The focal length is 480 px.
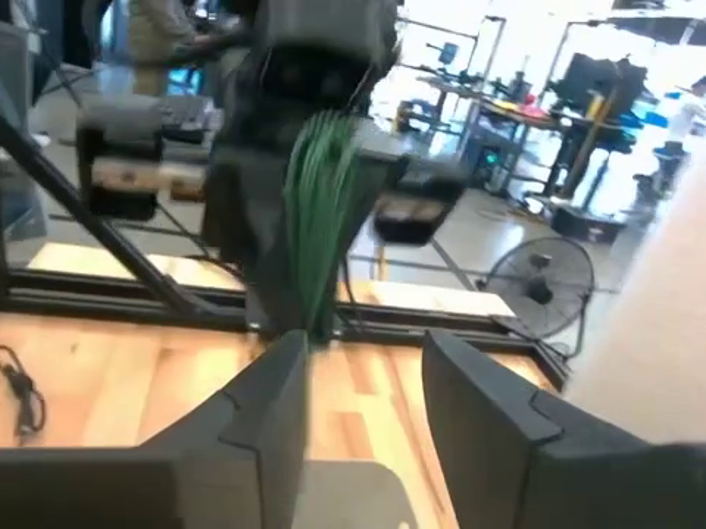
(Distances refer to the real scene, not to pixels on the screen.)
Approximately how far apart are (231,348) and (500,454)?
21.18 inches

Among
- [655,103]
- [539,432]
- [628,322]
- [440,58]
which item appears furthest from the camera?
[440,58]

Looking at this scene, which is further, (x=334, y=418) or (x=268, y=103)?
(x=334, y=418)

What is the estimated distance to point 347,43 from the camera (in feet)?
0.629

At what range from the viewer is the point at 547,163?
15.717 ft

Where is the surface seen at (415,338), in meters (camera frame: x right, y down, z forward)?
(0.086, 0.104, 0.673)

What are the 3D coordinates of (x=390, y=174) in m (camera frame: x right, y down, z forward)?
(0.018, -0.044, 0.232)

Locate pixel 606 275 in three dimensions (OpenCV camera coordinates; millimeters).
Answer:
(1932, 85, 3747)

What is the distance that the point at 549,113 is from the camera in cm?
461.6

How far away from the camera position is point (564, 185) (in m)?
4.649

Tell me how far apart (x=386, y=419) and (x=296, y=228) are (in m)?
0.397

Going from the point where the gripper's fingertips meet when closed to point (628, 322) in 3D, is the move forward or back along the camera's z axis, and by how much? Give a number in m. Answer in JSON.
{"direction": "forward", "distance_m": 0.064}

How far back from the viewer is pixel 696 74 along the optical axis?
4.467 meters

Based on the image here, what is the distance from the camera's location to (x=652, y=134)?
452.3 centimetres

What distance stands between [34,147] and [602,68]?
4783 mm

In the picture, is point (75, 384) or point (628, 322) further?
point (75, 384)

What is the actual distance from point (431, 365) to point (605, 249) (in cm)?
483.7

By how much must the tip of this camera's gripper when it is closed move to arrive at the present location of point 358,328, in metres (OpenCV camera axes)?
(0.002, 0.068, 0.544)

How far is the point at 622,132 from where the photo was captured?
14.628 ft

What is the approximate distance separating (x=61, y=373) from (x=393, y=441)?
353mm

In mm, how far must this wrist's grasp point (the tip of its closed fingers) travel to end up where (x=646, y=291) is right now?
113

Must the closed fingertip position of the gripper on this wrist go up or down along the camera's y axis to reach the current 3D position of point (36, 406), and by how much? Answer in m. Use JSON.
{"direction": "down", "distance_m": 0.114}

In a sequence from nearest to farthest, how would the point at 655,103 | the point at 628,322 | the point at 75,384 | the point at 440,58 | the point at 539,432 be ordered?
the point at 539,432
the point at 628,322
the point at 75,384
the point at 655,103
the point at 440,58

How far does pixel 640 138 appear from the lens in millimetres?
4513

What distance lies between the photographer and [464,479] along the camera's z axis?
0.083 meters

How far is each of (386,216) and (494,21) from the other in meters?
5.279

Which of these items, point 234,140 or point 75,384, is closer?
point 234,140
